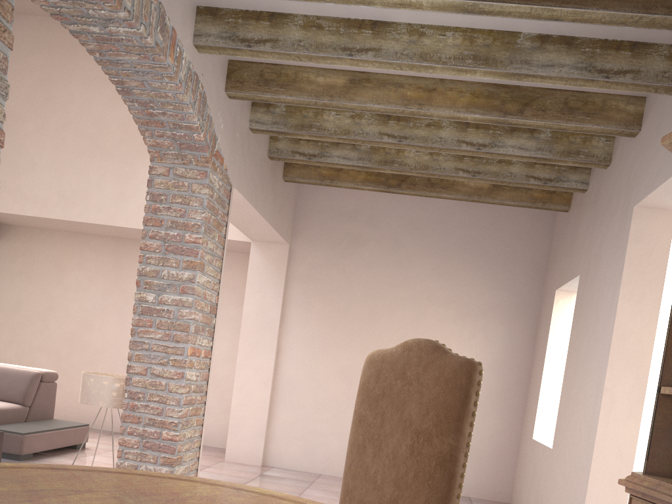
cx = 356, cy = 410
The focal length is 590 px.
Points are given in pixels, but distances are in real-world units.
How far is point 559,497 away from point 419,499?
8.31 feet

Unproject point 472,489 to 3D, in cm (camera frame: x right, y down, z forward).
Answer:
(116, 79, 592)

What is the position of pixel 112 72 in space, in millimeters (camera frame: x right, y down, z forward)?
(-1264, -1756, 3087)

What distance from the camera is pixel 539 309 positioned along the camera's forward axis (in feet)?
18.9

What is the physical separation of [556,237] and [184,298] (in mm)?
3520

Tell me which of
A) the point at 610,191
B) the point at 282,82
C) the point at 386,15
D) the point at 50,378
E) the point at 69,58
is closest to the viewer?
the point at 386,15

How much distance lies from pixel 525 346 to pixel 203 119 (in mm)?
3618

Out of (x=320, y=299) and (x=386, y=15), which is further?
(x=320, y=299)

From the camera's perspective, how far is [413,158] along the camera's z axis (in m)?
4.66

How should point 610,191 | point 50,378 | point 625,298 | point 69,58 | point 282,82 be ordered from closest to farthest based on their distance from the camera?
1. point 625,298
2. point 282,82
3. point 610,191
4. point 50,378
5. point 69,58

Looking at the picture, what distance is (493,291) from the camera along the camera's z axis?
228 inches

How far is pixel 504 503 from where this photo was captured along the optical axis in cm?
584

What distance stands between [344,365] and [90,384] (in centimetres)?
267

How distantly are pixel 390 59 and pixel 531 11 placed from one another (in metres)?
0.80

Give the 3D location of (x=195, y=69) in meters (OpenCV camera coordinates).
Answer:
(-0.88, -1.87, 3.26)

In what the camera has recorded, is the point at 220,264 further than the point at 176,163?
Yes

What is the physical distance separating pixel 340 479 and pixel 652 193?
3.75 metres

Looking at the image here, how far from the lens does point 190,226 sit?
3703 mm

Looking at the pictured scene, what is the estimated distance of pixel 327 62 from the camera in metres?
3.18

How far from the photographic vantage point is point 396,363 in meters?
2.04

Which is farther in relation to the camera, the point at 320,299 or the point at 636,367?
the point at 320,299

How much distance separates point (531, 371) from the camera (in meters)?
5.78

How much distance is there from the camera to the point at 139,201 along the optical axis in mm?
6113
